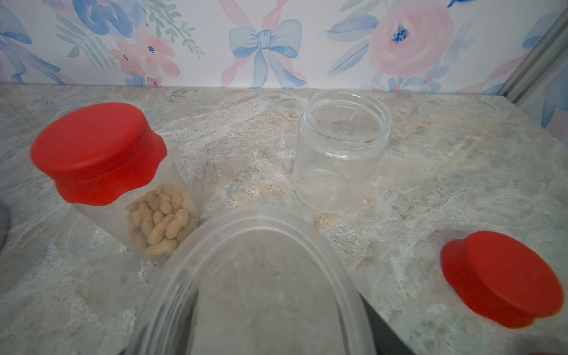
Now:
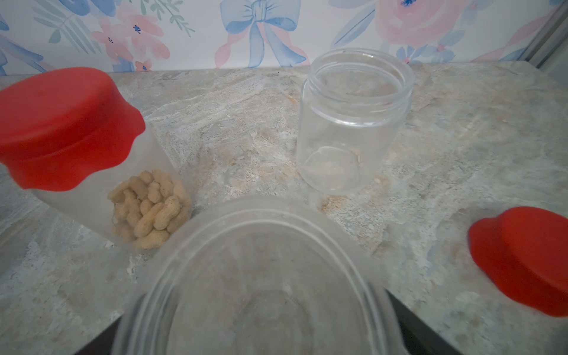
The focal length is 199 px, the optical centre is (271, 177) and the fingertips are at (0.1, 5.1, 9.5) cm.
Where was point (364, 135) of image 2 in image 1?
[350, 165]
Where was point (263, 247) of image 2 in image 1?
[261, 257]
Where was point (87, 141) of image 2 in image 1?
[124, 167]
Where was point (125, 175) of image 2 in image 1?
[148, 192]
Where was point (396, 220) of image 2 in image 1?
[379, 238]
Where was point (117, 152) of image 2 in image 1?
[146, 175]
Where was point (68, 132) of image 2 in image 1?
[111, 161]
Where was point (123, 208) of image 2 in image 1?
[137, 217]
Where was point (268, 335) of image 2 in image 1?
[264, 336]
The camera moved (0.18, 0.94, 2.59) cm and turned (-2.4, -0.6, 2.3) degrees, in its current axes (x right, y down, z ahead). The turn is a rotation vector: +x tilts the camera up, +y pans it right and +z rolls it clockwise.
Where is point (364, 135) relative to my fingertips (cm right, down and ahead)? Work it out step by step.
Match in image 1: (350, 165)
Lens distortion: small
Corrected for the turn = (350, 165) rotated by (2.4, 0.6, -2.3) degrees = (352, 153)
Disparity in y = 153 - 135 = 18 px
Pixels from centre = 153 - 177 = -24 px
Depth = (focal length × move down - pixels from centre × move ahead) / disparity = (199 × 0.94 - (-24) × 2.59) / 18 = (187.06 - (-62.16)) / 18 = 249.22 / 18 = 13.8 cm
Right of the camera = (x - centre x) × depth / focal length = (364 - 271) × 13.8 / 199 = 6.4 cm
Down from the camera = (y - centre y) × depth / focal length = (135 - 177) × 13.8 / 199 = -2.9 cm
From the fingertips = (right, down, depth) - fingertips = (6.4, -2.9, 13.8) - (0.1, 5.1, 9.5) = (6.3, -8.0, 4.3) cm
Between the fingers? no
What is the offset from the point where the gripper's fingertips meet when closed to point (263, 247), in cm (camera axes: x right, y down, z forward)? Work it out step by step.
Match in image 1: (261, 257)
Lens distortion: small
Corrected for the turn = (261, 257) rotated by (2.4, 0.6, -2.3) degrees = (266, 248)
Disparity in x = 266 - 263 = 3 px, too small to triangulate
Depth by eye ≈ 18.4 cm
Right of the camera ≈ -0.7 cm
Down from the camera ≈ 6.0 cm
From the fingertips = (right, down, depth) - fingertips = (-0.7, 6.0, 18.4) - (0.1, 5.1, 9.5) = (-0.8, 0.9, 8.9) cm
Between the fingers? no
